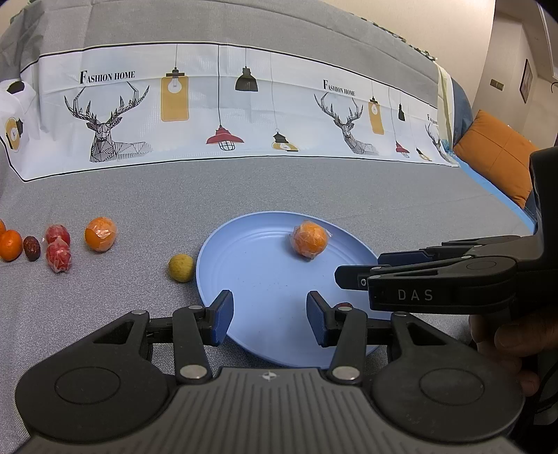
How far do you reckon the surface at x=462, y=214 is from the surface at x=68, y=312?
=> 30.3 inches.
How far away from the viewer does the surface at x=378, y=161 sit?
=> 26.0 inches.
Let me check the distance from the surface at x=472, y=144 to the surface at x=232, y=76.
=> 52.4 inches.
